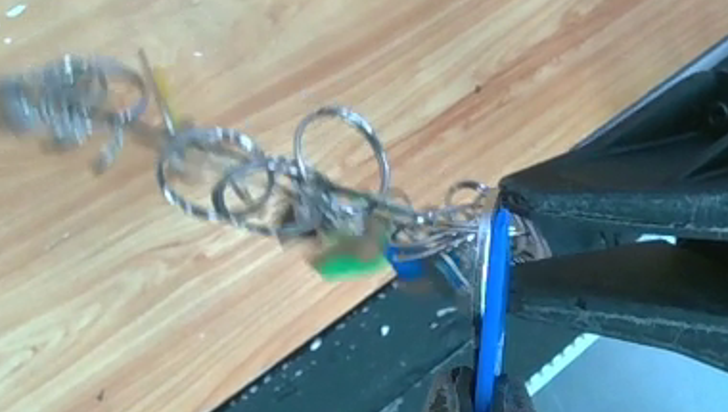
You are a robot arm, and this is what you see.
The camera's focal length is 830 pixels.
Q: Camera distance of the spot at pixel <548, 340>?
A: approx. 550mm
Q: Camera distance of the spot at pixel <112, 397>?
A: approx. 430mm
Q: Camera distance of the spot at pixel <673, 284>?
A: approx. 182mm
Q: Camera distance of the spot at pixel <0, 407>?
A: approx. 408mm
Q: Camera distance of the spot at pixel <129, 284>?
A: approx. 428mm
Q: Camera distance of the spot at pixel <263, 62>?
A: approx. 445mm
